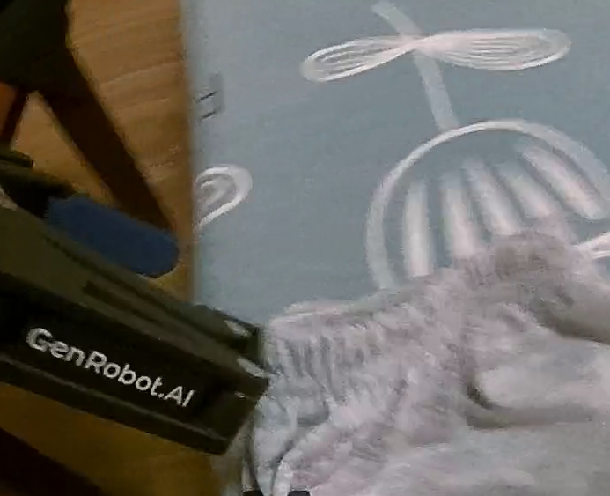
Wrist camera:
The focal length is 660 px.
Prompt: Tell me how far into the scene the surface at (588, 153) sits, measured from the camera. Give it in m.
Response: 0.244

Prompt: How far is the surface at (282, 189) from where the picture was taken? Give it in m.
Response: 0.256

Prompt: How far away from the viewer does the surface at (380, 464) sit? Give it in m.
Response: 0.166

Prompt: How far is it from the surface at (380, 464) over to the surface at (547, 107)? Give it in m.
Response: 0.171

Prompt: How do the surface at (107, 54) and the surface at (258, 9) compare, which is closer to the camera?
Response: surface at (258, 9)

